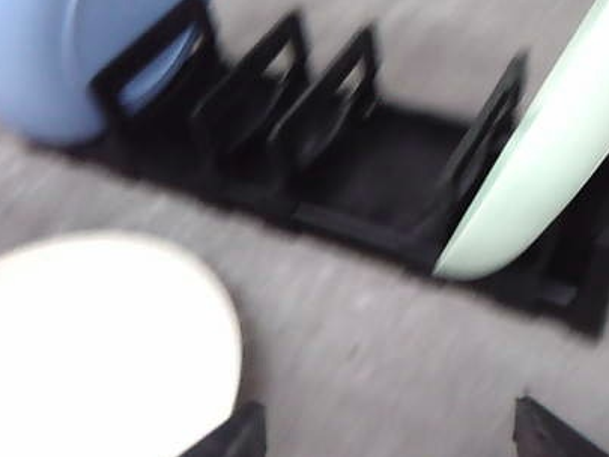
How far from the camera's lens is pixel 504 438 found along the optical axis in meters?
0.295

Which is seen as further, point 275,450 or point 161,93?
point 161,93

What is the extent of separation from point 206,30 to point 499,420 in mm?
328

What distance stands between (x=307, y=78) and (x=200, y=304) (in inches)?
7.15

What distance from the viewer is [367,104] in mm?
437

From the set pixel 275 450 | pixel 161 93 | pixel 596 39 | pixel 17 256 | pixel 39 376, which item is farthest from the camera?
pixel 161 93

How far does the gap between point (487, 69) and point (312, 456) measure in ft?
0.969

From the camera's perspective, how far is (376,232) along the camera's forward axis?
1.203 ft

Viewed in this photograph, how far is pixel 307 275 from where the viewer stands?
1.259 feet

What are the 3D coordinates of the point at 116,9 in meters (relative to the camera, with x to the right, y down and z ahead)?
(-0.103, -0.122, 0.403)

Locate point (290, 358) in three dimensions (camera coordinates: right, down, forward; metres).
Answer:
(-0.007, 0.067, 0.350)

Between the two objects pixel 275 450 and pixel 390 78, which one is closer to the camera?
pixel 275 450

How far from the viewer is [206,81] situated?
504 millimetres

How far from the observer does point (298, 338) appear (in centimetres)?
35.7

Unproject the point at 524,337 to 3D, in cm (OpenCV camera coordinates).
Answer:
(10.9, 5.4, 32.6)

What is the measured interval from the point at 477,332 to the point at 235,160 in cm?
18.2

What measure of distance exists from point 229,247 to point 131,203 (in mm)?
83

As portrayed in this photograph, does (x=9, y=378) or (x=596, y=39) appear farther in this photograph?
(x=9, y=378)

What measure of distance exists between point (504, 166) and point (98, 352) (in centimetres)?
25.0

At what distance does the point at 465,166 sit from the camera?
0.331 metres

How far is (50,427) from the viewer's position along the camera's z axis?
13.92 inches

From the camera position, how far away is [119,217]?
1.477 feet

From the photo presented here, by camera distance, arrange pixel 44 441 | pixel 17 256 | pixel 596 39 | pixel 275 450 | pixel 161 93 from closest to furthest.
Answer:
pixel 596 39, pixel 275 450, pixel 44 441, pixel 17 256, pixel 161 93
